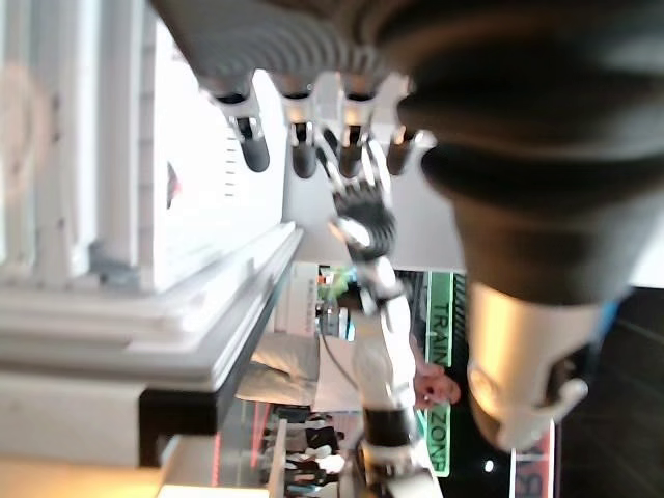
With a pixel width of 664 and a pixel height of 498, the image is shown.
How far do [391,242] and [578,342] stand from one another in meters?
0.27

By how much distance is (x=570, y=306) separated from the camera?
0.07 meters

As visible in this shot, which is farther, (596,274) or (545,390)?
(545,390)

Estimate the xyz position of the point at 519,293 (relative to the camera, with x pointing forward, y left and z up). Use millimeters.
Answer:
(76, -42, -6)

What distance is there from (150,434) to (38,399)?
5.4 centimetres

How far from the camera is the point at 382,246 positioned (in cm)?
34.4

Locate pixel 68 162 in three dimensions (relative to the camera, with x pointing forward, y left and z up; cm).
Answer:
(19.5, 16.2, 6.3)

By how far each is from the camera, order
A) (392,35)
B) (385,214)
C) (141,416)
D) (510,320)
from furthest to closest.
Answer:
(385,214), (141,416), (510,320), (392,35)

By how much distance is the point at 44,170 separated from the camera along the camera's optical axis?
197 millimetres

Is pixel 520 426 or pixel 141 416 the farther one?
pixel 141 416

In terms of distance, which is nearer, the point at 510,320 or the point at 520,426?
the point at 510,320

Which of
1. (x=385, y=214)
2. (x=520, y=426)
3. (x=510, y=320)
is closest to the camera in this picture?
(x=510, y=320)

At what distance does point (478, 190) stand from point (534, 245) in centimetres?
1.6

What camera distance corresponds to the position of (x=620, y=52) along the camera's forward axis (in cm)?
4.4

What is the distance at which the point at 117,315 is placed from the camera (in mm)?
184

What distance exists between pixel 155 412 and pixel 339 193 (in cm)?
26.0

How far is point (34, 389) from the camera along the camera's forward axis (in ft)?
0.49

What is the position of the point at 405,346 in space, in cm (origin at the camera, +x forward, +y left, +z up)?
(35.6, -7.3, -8.7)

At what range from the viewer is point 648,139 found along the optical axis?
1.96 inches

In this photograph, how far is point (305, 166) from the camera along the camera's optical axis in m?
0.18

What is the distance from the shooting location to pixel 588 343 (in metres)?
0.08

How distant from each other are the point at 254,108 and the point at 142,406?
0.14 m

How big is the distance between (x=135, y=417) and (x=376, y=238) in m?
0.25
